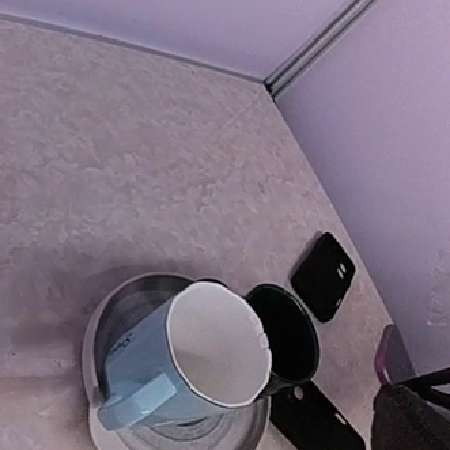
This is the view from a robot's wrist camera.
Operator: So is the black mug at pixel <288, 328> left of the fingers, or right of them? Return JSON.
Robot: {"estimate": "right"}
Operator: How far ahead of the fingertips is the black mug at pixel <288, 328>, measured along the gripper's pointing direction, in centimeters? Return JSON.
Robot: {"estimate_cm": 24.3}
